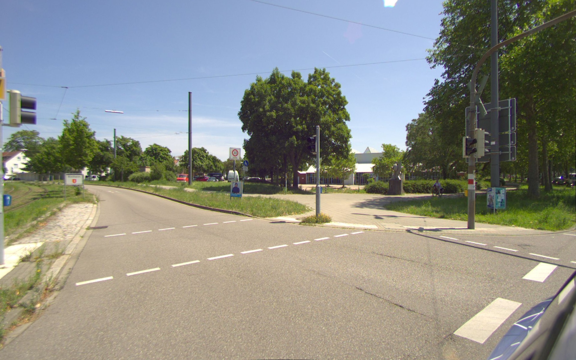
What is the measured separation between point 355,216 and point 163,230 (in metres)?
6.98

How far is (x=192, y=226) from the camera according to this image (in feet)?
30.2

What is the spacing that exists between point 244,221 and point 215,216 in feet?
5.68

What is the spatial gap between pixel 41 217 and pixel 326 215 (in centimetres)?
1001

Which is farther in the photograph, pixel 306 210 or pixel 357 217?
pixel 306 210

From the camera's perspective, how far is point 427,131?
4537 cm

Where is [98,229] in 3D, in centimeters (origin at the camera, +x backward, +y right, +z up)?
(-913, -569, -156)

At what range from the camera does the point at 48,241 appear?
23.8 ft

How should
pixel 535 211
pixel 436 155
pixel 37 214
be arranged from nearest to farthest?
pixel 37 214
pixel 535 211
pixel 436 155

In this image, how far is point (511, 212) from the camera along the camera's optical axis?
38.6 ft

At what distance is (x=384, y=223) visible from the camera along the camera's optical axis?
32.1 ft

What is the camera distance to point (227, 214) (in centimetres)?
1199

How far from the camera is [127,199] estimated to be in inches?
858

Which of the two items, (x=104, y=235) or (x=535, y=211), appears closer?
(x=104, y=235)

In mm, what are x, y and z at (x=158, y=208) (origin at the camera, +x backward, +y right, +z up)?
(-14734, -6228, -1531)

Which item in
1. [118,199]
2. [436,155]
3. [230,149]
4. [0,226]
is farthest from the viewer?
[436,155]

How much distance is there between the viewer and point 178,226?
9.33m

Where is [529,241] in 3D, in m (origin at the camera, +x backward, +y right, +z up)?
(-7.37, 6.08, -1.53)

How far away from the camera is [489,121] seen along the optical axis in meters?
13.5

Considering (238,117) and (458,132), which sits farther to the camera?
(238,117)

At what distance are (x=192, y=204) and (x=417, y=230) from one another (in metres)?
11.4

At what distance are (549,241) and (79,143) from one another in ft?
90.3

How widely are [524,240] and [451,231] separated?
1.64 m
